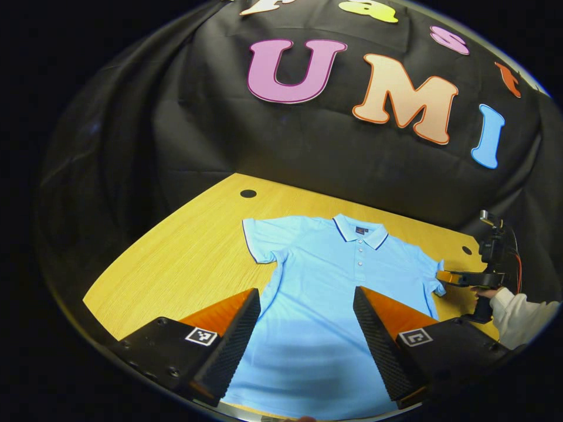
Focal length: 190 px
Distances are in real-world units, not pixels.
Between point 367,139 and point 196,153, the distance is 0.61 m.
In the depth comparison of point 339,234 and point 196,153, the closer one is point 339,234.
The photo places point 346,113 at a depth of 0.46 m.
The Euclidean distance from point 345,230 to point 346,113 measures 0.39 m.
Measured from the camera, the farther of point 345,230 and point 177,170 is point 177,170.
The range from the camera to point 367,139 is 0.49 m.
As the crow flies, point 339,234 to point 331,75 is 0.53 m.
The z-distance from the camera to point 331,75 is 0.40 m.
